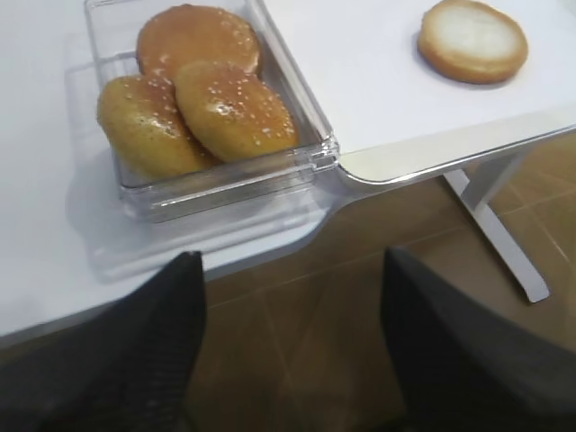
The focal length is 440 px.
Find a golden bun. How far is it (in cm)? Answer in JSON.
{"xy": [469, 40], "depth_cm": 38.7}
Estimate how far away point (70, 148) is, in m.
0.318
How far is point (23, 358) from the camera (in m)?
0.067
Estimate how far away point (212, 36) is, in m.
0.349
